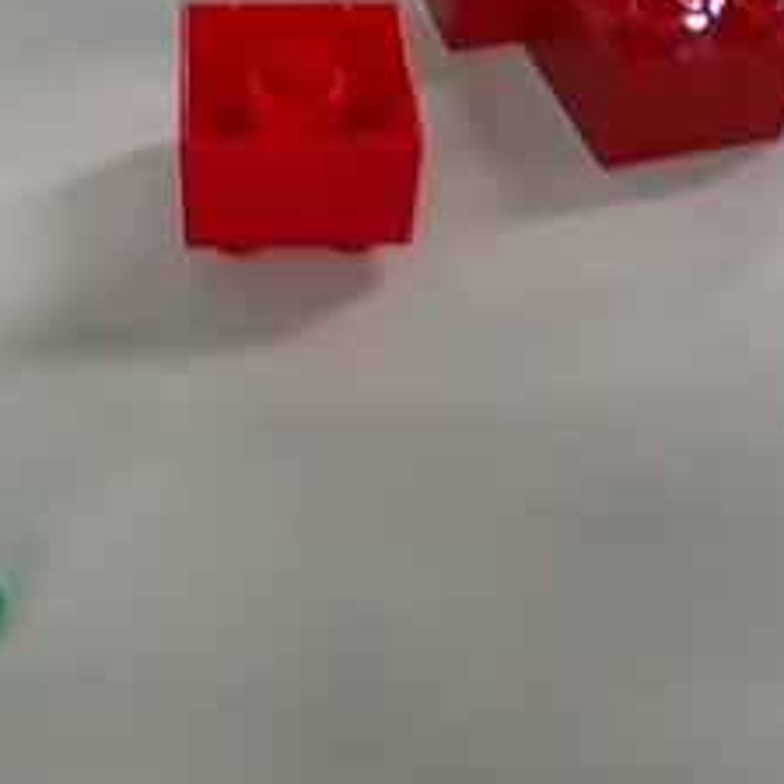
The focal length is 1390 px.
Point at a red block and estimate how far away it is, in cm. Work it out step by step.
Pixel: (302, 120)
Edges: (301, 1), (301, 246)
Apparent span = 246 - 1 = 245 px
Real span: about 3.5 cm
Distance = focal length * real span / apparent span = 1390 * 3.5 / 245 = 19.9 cm
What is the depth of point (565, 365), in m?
0.183
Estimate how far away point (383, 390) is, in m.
0.180
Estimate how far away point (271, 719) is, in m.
0.147
